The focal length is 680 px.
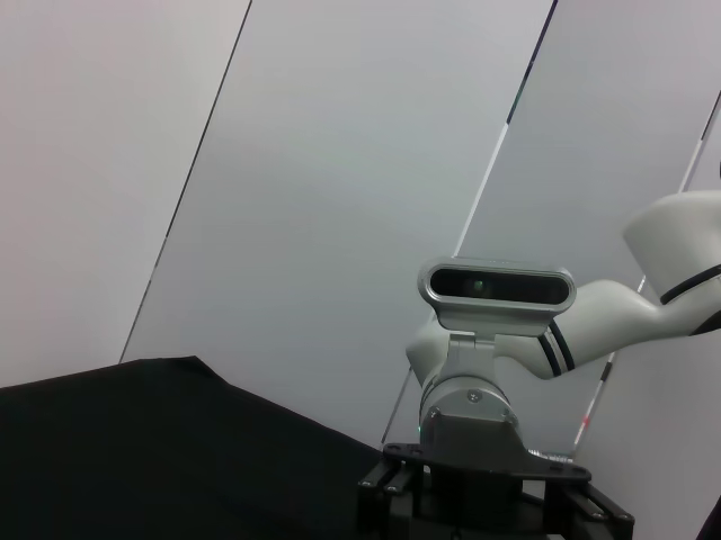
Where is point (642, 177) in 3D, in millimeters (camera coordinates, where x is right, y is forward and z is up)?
(453, 1085, 151)

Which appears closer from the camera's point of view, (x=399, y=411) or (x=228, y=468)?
(x=228, y=468)

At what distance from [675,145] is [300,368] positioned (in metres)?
0.68

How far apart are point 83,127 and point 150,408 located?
0.32 m

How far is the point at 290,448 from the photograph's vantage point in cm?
80.3

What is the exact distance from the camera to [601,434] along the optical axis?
1.04 meters

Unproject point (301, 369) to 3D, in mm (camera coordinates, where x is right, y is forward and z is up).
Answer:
(-71, 941, -133)

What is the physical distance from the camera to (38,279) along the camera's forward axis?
75.3cm

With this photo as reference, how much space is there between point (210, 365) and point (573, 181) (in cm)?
62.4

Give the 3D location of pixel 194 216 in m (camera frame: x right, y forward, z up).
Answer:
(-0.218, 0.945, 0.078)

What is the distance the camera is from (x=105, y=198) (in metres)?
0.81

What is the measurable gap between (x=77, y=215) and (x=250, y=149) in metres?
0.26

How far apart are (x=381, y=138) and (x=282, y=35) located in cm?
19.6

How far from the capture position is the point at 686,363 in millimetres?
935

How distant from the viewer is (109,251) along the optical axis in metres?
0.85

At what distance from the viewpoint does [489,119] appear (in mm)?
919

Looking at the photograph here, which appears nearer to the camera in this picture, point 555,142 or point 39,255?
point 39,255

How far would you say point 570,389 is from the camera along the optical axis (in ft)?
3.38

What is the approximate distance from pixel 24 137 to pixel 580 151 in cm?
79.5

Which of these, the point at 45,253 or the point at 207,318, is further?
the point at 207,318

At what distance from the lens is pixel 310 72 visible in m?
0.94
